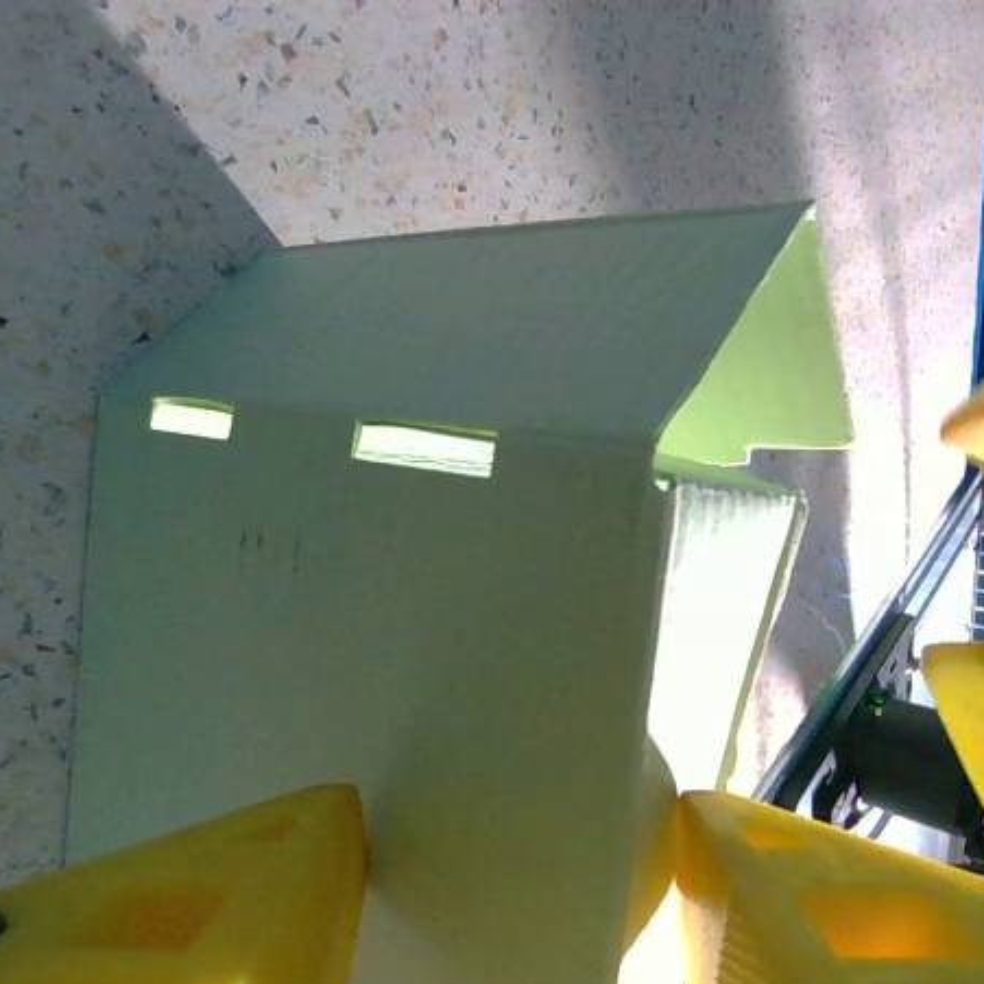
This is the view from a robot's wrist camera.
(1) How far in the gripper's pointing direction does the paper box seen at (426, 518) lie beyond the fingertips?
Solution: 1.0 centimeters or so.
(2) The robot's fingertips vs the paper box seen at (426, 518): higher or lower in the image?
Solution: In the image, the robot's fingertips appear lower than the paper box seen at (426, 518).
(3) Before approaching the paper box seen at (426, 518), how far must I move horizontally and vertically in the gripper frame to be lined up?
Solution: Move the gripper 0.9 centimeters left and 3.4 centimeters up.
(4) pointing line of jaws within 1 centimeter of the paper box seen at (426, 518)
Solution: No
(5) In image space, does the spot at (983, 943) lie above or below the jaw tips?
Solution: The spot at (983, 943) appears below the jaw tips in the camera image.
